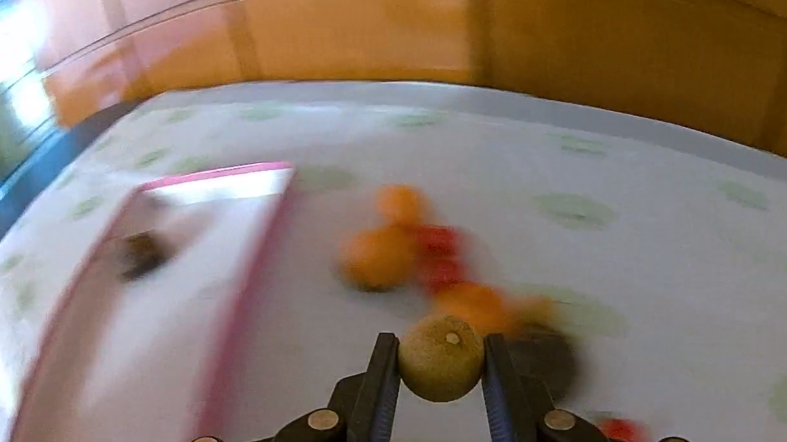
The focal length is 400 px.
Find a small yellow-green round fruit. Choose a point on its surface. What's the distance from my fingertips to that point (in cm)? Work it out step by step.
Where the fingertips would meet: at (443, 348), depth ≈ 12.9 cm
Small yellow-green round fruit: at (442, 351), depth ≈ 10.7 cm
Ahead = object depth - fingertip depth = 10.7 - 12.9 = -2.2 cm
Right of the fingertips ≈ 0.0 cm
Down from the fingertips ≈ -0.5 cm
Distance = √(ahead² + right² + down²) = √((-2.2)² + 0.0² + (-0.5)²) = 2.3 cm
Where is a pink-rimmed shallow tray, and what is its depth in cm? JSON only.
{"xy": [132, 372], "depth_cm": 20.8}
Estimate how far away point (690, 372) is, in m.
0.206
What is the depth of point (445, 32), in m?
0.445
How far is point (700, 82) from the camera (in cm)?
37.8
